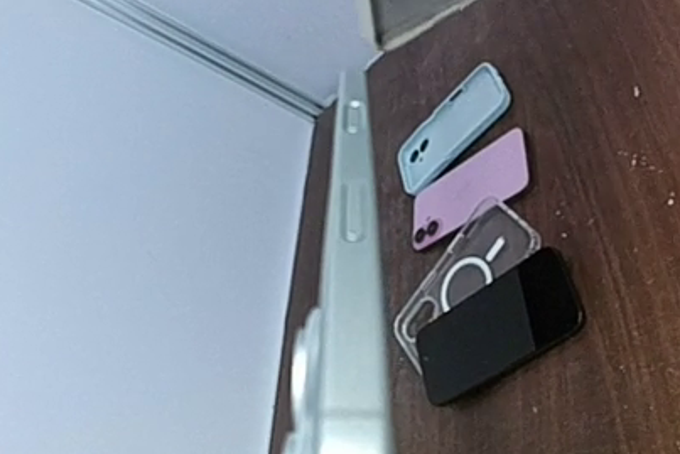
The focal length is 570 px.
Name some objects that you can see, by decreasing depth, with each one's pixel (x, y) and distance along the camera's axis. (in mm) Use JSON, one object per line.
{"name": "light blue phone case", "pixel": [483, 97], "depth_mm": 560}
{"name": "pink smartphone", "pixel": [500, 172], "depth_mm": 488}
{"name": "black smartphone", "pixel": [534, 306], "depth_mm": 387}

